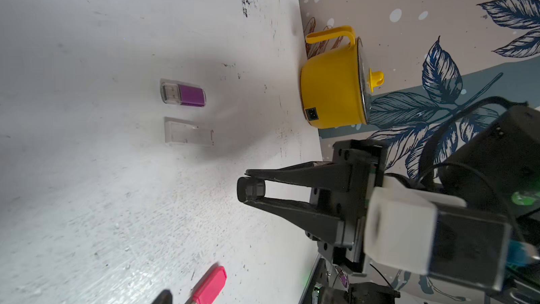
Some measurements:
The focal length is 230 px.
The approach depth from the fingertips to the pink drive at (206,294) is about 8.1 cm.
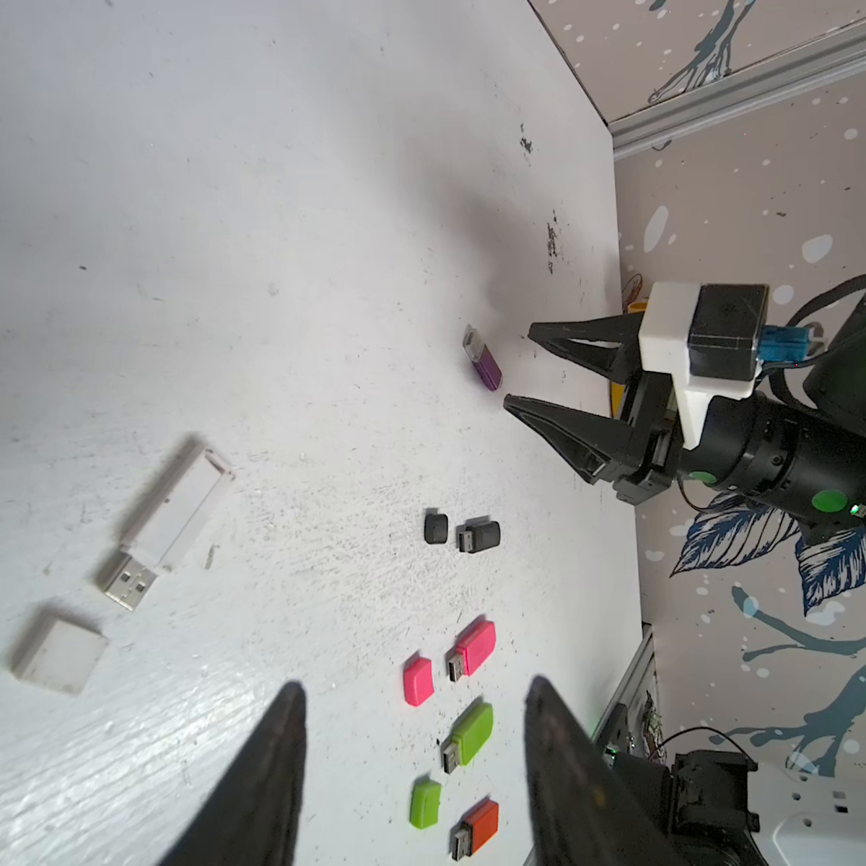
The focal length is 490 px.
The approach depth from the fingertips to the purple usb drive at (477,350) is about 27.9 cm.
